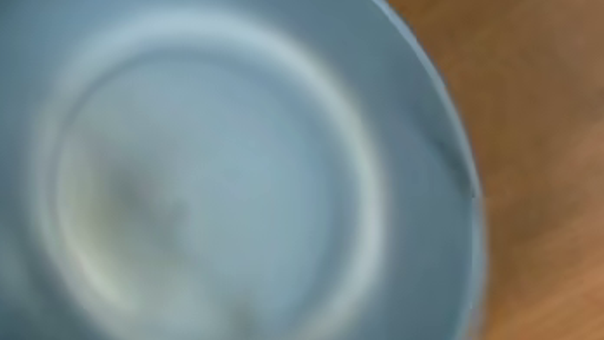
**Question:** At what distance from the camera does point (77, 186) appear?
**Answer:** ~220 millimetres

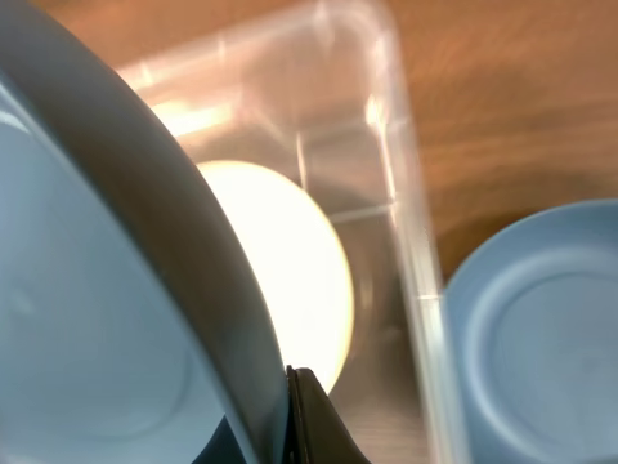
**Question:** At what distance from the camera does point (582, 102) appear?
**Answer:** ~302 millimetres

